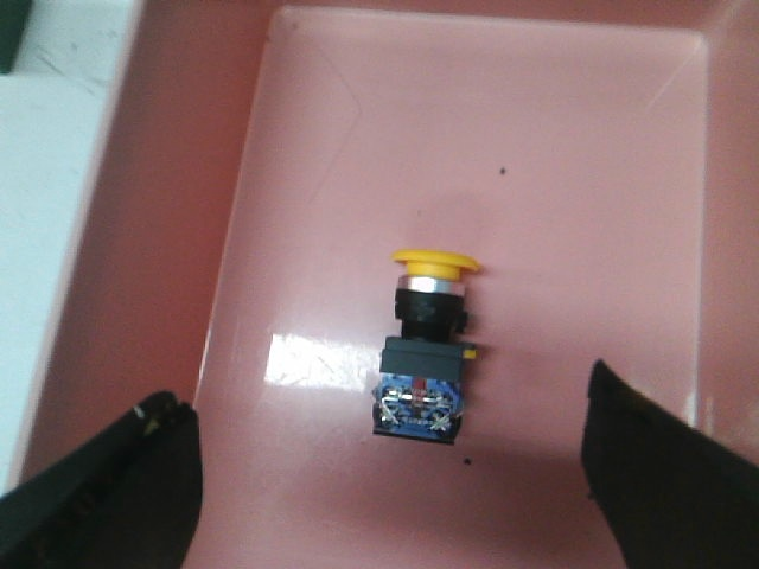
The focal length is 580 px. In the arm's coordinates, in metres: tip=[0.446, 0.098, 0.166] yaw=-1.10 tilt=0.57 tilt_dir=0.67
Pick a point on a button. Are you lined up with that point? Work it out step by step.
Button: pixel (427, 357)
Spot straight below the gripper: (426, 409)
Error right in the picture ≈ 0.002 m
Error up in the picture ≈ 0.019 m
Picture right, in the arm's axes = (cos(yaw), sin(yaw)) = (cos(-1.10), sin(-1.10)) = (0.454, -0.891)
Picture up, in the arm's axes = (-sin(yaw), cos(yaw)) = (0.891, 0.454)
Move = error right * picture right + error up * picture up = 0.002 * (0.454, -0.891) + 0.019 * (0.891, 0.454) = (0.018, 0.007) m
Target = tip + move = (0.446, 0.098) + (0.018, 0.007) = (0.464, 0.105) m
Distance to move = sqrt(0.018^2 + 0.007^2) = 0.019 m
Lined up (within 0.02 m)? 0.019 < 0.02, so yes
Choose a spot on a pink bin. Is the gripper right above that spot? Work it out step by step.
Pink bin: pixel (534, 155)
Spot straight below the gripper: (426, 409)
Error right in the picture ≈ 0.052 m
Error up in the picture ≈ 0.111 m
Picture right, in the arm's axes = (cos(yaw), sin(yaw)) = (cos(-1.10), sin(-1.10)) = (0.454, -0.891)
Picture up, in the arm's axes = (-sin(yaw), cos(yaw)) = (0.891, 0.454)
Move = error right * picture right + error up * picture up = 0.052 * (0.454, -0.891) + 0.111 * (0.891, 0.454) = (0.123, 0.004) m
Target = tip + move = (0.446, 0.098) + (0.123, 0.004) = (0.569, 0.102) m
Distance to move = sqrt(0.123^2 + 0.004^2) = 0.123 m
Lined up (within 0.02 m)? 0.123 >= 0.02, so no
